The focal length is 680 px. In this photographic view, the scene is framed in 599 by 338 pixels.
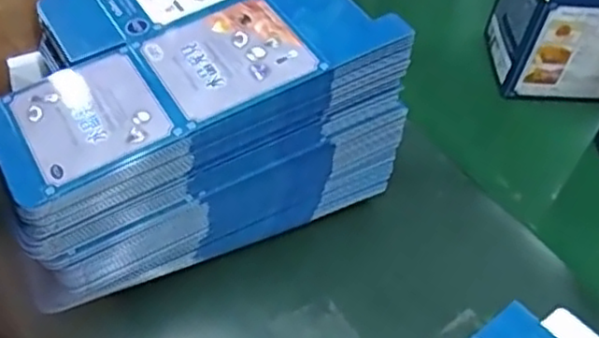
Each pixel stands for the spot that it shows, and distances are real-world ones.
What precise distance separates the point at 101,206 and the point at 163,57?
94 millimetres

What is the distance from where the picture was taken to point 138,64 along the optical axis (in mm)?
383

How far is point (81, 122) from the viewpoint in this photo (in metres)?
0.35

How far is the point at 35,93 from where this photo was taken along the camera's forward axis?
0.37 m

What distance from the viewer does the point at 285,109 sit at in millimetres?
385

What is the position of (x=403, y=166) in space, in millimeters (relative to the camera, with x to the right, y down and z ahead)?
(73, -2, 499)

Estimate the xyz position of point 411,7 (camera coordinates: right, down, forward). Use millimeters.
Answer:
(104, -152, 656)

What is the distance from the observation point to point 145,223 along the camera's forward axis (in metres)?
0.38

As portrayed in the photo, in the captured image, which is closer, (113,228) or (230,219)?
(113,228)

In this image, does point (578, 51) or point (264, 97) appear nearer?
point (264, 97)

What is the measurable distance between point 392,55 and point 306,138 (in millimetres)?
68

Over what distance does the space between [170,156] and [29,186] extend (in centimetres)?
7.5

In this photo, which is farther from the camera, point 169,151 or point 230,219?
point 230,219

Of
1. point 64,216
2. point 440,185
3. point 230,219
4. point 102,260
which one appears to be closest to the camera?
point 64,216

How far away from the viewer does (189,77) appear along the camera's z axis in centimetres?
37.4

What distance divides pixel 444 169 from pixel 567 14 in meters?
0.13

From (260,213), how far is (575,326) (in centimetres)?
19.8

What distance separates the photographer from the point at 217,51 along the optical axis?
0.39 meters

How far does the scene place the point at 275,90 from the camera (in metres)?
0.37

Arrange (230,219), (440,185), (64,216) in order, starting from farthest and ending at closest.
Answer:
(440,185)
(230,219)
(64,216)

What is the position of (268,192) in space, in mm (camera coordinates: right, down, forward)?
(-20, 14, 423)

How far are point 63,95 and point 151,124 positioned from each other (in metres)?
0.06

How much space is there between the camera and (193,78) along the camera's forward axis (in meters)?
0.37
